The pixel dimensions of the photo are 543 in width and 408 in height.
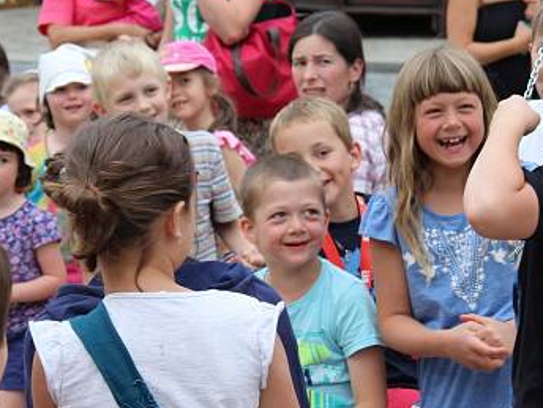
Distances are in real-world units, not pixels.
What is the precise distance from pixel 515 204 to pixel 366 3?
1603 cm

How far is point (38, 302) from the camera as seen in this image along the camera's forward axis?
20.3 feet

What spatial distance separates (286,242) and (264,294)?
3.85ft

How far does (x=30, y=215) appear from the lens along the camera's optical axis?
20.7ft

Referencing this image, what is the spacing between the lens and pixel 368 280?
525 cm

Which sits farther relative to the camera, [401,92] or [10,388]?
[10,388]

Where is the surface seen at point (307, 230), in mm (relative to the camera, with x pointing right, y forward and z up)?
(86, 4759, -63)

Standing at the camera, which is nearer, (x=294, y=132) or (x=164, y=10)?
(x=294, y=132)

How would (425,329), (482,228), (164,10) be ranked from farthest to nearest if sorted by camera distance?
1. (164,10)
2. (425,329)
3. (482,228)

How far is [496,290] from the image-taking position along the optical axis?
4576 millimetres

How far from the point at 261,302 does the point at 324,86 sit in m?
3.16

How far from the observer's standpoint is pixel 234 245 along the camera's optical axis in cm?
584

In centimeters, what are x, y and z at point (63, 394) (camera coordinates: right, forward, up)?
(-35, 333, -32)

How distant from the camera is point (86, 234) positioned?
132 inches

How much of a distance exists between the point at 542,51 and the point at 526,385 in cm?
100

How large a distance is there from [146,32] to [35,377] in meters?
5.33

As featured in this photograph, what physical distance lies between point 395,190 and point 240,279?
1079 millimetres

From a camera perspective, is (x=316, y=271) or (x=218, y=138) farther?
(x=218, y=138)

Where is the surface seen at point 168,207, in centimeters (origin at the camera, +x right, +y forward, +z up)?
(-18, 335, -1)

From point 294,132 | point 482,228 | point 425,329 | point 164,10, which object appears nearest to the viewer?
point 482,228

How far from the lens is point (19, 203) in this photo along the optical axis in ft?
20.9

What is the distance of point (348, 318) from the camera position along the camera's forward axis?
4.70 meters

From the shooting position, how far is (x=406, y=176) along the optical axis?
4601mm
